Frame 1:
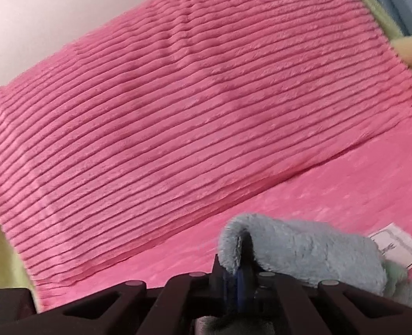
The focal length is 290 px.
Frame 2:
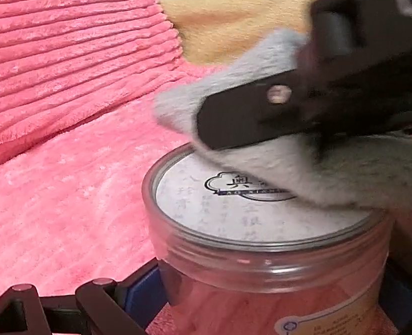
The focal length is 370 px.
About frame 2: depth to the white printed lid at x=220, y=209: 11 centimeters
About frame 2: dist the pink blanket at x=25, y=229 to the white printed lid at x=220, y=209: 21 centimeters
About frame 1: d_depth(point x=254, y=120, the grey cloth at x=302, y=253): 34 centimeters
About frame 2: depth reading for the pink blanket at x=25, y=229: 26 centimeters
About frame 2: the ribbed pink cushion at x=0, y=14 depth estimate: 35 centimeters
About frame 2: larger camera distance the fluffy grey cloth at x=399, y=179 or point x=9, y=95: Point x=9, y=95
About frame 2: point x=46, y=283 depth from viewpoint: 20 centimeters
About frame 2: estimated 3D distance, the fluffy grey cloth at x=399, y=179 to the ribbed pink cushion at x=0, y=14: 42 centimeters
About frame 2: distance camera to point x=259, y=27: 53 centimeters
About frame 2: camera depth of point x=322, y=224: 9 centimeters
